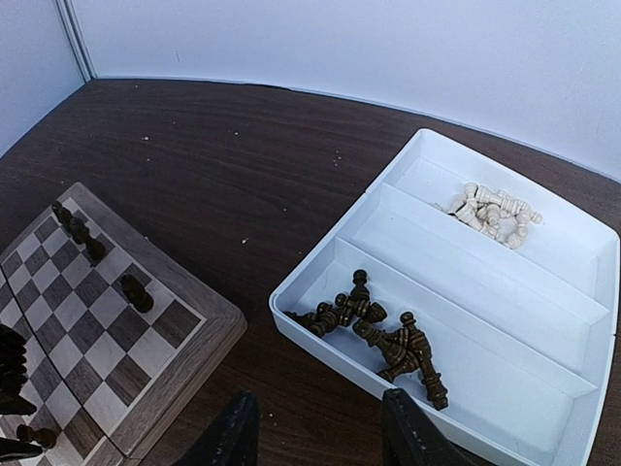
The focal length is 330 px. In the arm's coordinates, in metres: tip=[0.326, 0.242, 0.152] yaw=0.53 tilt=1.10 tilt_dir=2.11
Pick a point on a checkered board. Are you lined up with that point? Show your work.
Checkered board: at (98, 353)
Where the gripper would land, going straight down: (324, 436)
Error right in the picture ≈ -0.176 m
Error up in the picture ≈ 0.043 m
Picture right, in the arm's axes = (cos(yaw), sin(yaw)) = (cos(0.53), sin(0.53)) = (0.863, 0.506)
Picture up, in the arm's axes = (-sin(yaw), cos(yaw)) = (-0.506, 0.863)
Move = error right × picture right + error up × picture up = -0.176 × (0.863, 0.506) + 0.043 × (-0.506, 0.863) = (-0.174, -0.052) m
Goal = tip + move = (0.326, 0.242) + (-0.174, -0.052) = (0.152, 0.190) m
Length of the move = √((-0.174)² + (-0.052)²) = 0.182 m
Lined up (within 0.02 m)? 0.182 ≥ 0.02, so no
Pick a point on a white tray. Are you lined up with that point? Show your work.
White tray: at (518, 322)
Where the gripper would land, going straight down: (324, 436)
Error right in the picture ≈ 0.174 m
Error up in the picture ≈ 0.076 m
Picture right, in the arm's axes = (cos(yaw), sin(yaw)) = (cos(0.53), sin(0.53)) = (0.863, 0.506)
Picture up, in the arm's axes = (-sin(yaw), cos(yaw)) = (-0.506, 0.863)
Move = error right × picture right + error up × picture up = 0.174 × (0.863, 0.506) + 0.076 × (-0.506, 0.863) = (0.112, 0.154) m
Goal = tip + move = (0.326, 0.242) + (0.112, 0.154) = (0.438, 0.396) m
Length of the move = √(0.112² + 0.154²) = 0.190 m
Lined up (within 0.02 m)? 0.190 ≥ 0.02, so no
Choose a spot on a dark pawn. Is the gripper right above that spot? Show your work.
Dark pawn: at (134, 291)
Where the gripper would land, going straight down: (324, 436)
Error right in the picture ≈ -0.136 m
Error up in the picture ≈ 0.087 m
Picture right, in the arm's axes = (cos(yaw), sin(yaw)) = (cos(0.53), sin(0.53)) = (0.863, 0.506)
Picture up, in the arm's axes = (-sin(yaw), cos(yaw)) = (-0.506, 0.863)
Move = error right × picture right + error up × picture up = -0.136 × (0.863, 0.506) + 0.087 × (-0.506, 0.863) = (-0.161, 0.006) m
Goal = tip + move = (0.326, 0.242) + (-0.161, 0.006) = (0.165, 0.248) m
Length of the move = √((-0.161)² + 0.006²) = 0.161 m
Lined up (within 0.02 m)? 0.161 ≥ 0.02, so no
